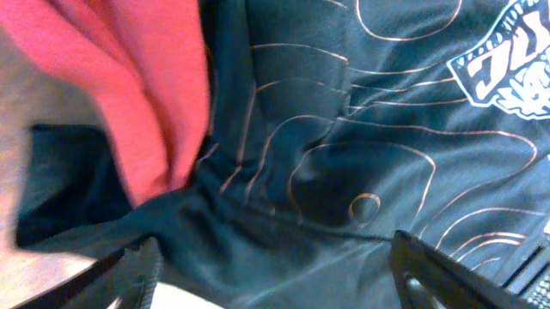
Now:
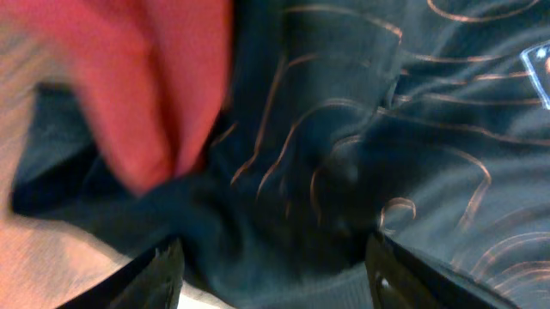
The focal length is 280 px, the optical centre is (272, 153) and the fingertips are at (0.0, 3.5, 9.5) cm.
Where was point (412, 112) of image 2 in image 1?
[366, 118]
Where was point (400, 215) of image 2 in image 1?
[367, 208]
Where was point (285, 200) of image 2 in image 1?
[268, 202]
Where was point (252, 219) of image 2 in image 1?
[239, 222]
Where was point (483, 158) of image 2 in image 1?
[428, 151]
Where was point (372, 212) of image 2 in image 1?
[343, 208]
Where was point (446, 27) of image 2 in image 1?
[385, 47]
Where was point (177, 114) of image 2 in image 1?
[170, 136]
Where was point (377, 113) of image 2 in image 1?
[337, 121]
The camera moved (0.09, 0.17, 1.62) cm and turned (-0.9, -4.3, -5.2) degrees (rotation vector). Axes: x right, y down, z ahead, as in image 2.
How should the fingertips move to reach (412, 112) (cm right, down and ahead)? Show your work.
Match in image 1: (366, 118)
Lens distortion: small
With the camera's turn undone = (366, 118) rotated by (0.9, 4.3, 5.2) degrees = (393, 122)
Disparity in x = 393 - 412 = -19 px
Pixels from centre = 393 - 272 = 121 px
Depth = (focal length * move right - pixels from centre * move ahead) / disparity = (280 * 0.09 - 121 * 1.62) / (-19) = (25.2 - 196.02) / (-19) = -170.82 / (-19) = 9.0 cm
Right of the camera = (x - centre x) * depth / focal length = (412 - 272) * 9.0 / 280 = 4.5 cm
Down from the camera = (y - centre y) * depth / focal length = (112 - 153) * 9.0 / 280 = -1.3 cm
From the fingertips = (right, down, depth) - fingertips = (4.5, -1.3, 9.0) - (0.0, 3.5, 9.5) = (4.5, -4.8, -0.5) cm
Between the fingers? no
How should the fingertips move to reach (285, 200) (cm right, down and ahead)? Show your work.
Match in image 1: (268, 202)
Lens distortion: small
With the camera's turn undone = (268, 202) rotated by (0.9, 4.3, 5.2) degrees = (285, 198)
Disparity in y = 198 - 200 = -2 px, too small to triangulate
Estimated depth: about 10.1 cm
Right of the camera = (x - centre x) * depth / focal length = (285 - 272) * 10.1 / 280 = 0.5 cm
Down from the camera = (y - centre y) * depth / focal length = (200 - 153) * 10.1 / 280 = 1.7 cm
From the fingertips = (right, down, depth) - fingertips = (0.5, 1.7, 10.1) - (0.0, 3.5, 9.5) = (0.5, -1.8, 0.6) cm
Between the fingers? maybe
